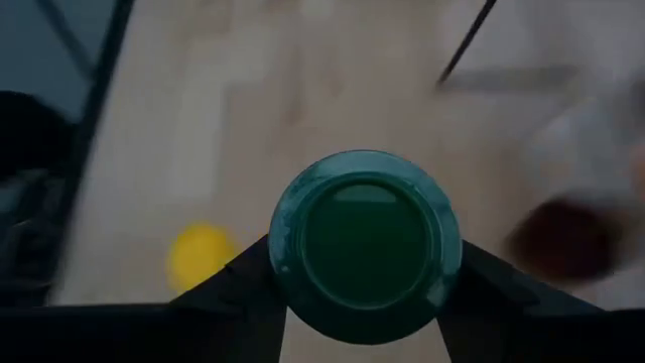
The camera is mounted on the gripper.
Guess how far the point at (238, 36) is from the lens.
Answer:
39.1 centimeters
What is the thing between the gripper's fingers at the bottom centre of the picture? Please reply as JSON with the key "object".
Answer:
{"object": "round, glossy green item with a raised rim, like a cup or jar"}
Ranking the point at (462, 227) and the point at (210, 22) by distance from the camera, which comes out farther?
Answer:
the point at (210, 22)
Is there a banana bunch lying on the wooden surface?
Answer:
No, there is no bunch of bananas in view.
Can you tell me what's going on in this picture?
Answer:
A dark gripper holds a round, glossy green item above a pale wooden surface, with a blurry yellow object to the left and a blurry dark red one to the right.
Camera distance of the green jar located at (365, 245)?
Answer:
7.3 centimeters
